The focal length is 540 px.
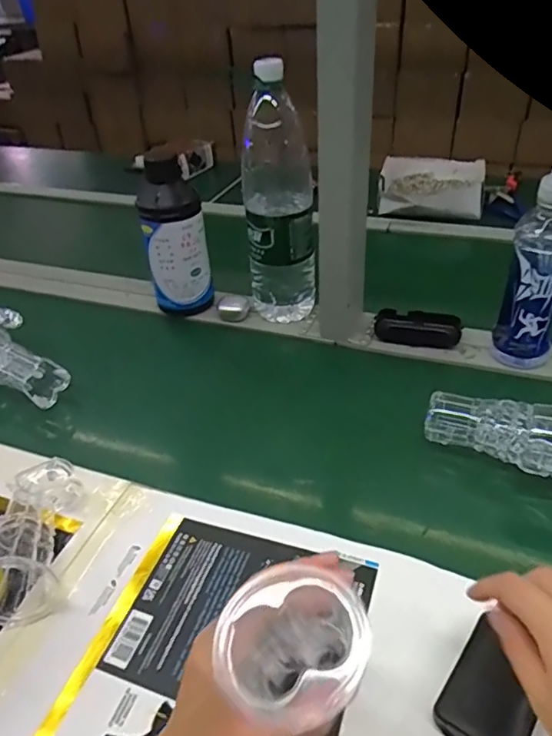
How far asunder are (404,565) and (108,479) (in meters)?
0.29

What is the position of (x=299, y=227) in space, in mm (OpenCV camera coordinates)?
(29, -177, 677)

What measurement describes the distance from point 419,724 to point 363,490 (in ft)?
1.54

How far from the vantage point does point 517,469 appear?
53.8cm

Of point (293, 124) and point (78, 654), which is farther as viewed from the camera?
point (293, 124)

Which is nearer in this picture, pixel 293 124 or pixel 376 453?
pixel 293 124

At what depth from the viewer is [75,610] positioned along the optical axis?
439mm

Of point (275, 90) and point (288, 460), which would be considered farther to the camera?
point (288, 460)

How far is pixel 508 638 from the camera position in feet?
0.98

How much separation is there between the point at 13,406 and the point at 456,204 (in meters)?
0.81

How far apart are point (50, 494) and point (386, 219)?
2.552ft

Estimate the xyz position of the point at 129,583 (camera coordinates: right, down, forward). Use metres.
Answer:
(-0.125, 0.183, 0.459)

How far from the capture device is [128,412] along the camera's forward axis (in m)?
0.79

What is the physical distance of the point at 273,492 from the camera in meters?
0.83

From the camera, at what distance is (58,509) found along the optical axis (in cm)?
51.5

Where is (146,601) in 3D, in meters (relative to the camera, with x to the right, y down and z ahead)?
(-0.107, 0.193, 0.446)

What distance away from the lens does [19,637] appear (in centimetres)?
42.6

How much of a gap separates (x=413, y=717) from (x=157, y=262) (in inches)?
23.21

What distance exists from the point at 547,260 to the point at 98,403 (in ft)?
1.98

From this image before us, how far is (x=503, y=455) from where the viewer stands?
53.5 cm

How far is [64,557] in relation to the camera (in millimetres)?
483

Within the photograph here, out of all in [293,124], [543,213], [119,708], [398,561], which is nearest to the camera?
[119,708]

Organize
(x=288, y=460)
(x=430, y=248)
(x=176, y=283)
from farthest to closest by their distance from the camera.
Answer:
1. (x=430, y=248)
2. (x=288, y=460)
3. (x=176, y=283)
